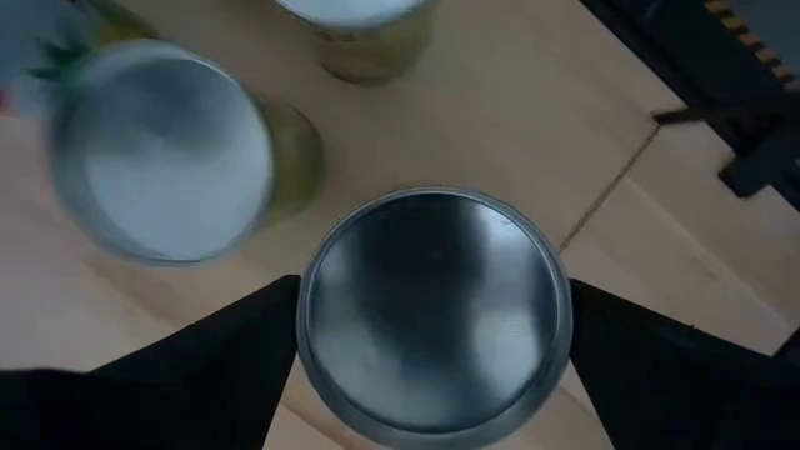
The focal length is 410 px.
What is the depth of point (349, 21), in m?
0.12
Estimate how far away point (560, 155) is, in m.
0.22
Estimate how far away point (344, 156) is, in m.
0.22
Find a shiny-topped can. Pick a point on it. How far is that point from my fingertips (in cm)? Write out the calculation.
Where the fingertips would meet: at (440, 299), depth ~ 11.0 cm
Shiny-topped can: at (434, 310), depth ~ 9.2 cm
Forward = object depth - fingertip depth = 9.2 - 11.0 = -1.8 cm
Right of the fingertips ~ -0.3 cm
Down from the fingertips ~ 0.0 cm
Distance = sqrt(forward**2 + right**2 + down**2) = sqrt((-1.8)**2 + (-0.3)**2 + 0.0**2) = 1.8 cm
